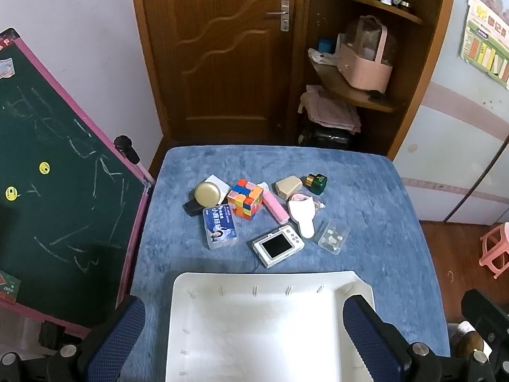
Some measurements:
**Question:** Would a person carrying the empty white tray at column 359, row 289 over to the blue card box at column 220, row 227 have to move it toward the right or the left side of the photo?
**Answer:** left

**Question:** Would a person carrying the green bottle over to the blue card box at column 220, row 227 have to move it toward the right or the left side of the photo?
**Answer:** left

**Question:** With respect to the colour cube at column 246, row 199, is the empty white tray at column 359, row 289 on the right or the left as seen in the photo?
**Answer:** right

